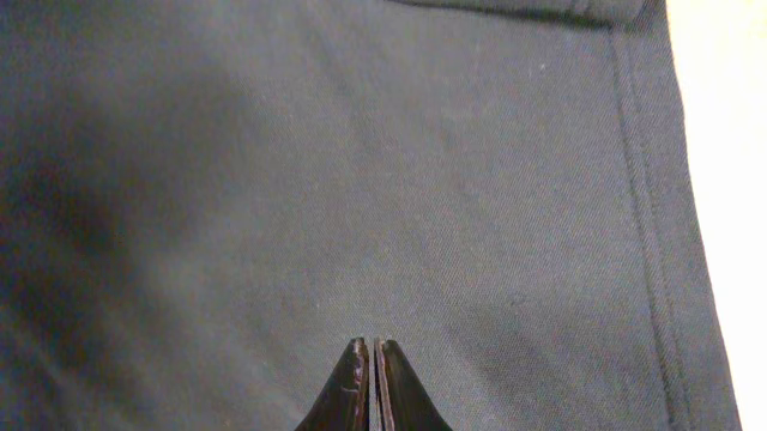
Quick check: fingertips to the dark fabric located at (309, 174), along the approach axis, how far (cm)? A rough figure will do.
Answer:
7 cm
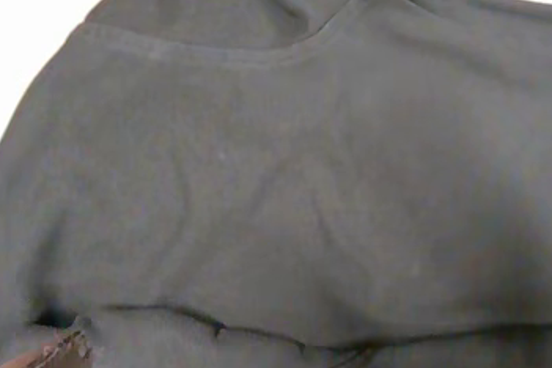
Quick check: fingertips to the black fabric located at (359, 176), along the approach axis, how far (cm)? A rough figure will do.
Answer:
17 cm
